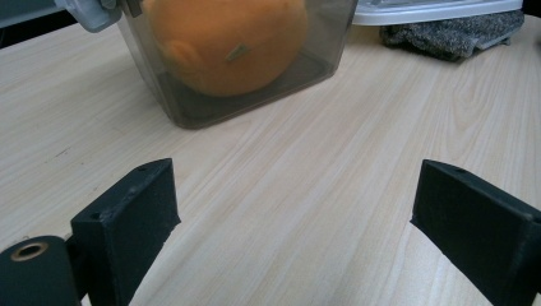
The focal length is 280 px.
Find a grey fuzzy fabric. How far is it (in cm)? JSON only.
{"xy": [449, 38], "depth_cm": 32.0}
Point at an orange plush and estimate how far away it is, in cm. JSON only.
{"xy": [230, 41], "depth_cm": 20.8}
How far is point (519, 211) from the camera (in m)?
0.062
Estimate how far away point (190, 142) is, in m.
0.241
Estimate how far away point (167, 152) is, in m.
0.233
